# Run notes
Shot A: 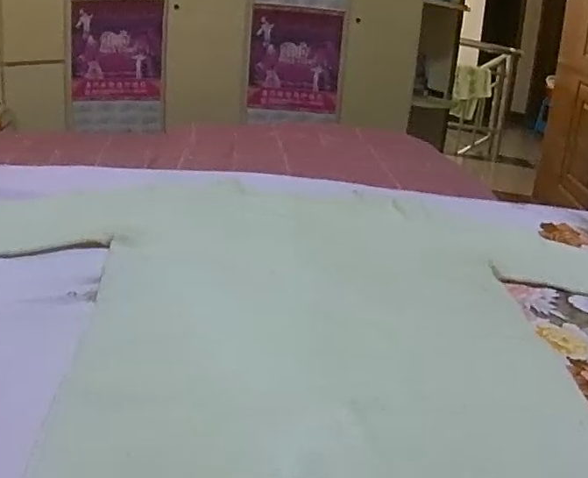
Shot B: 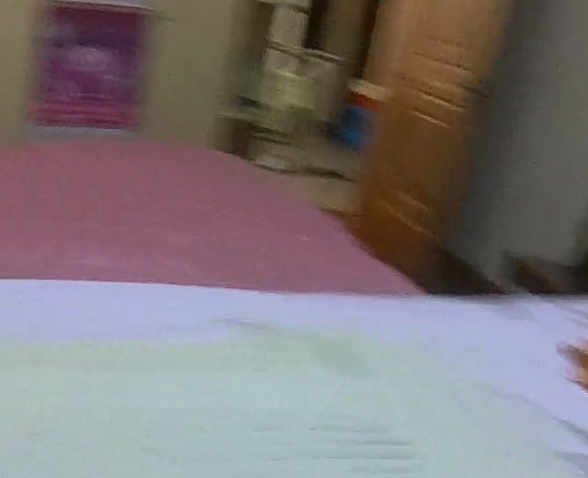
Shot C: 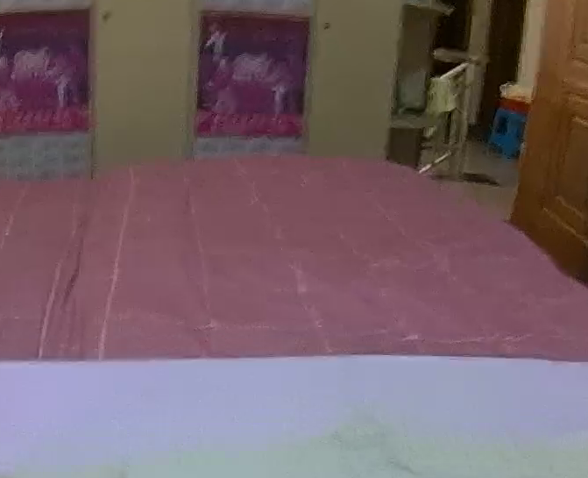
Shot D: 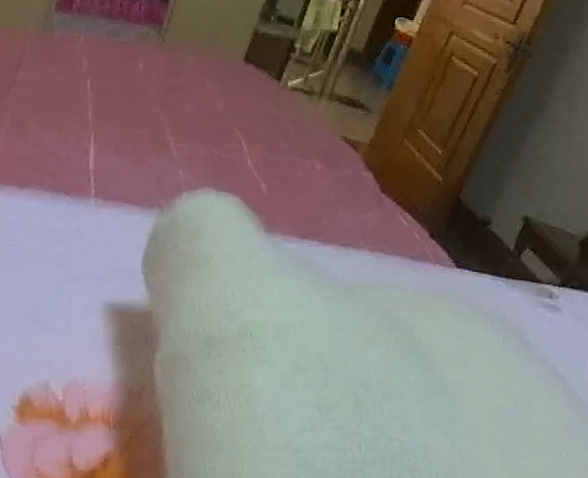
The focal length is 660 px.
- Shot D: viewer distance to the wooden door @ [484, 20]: 2.965 metres
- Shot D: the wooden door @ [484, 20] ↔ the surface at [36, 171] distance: 2.525 metres
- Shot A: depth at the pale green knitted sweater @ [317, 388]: 0.417 metres
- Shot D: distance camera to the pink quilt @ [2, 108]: 1.229 metres
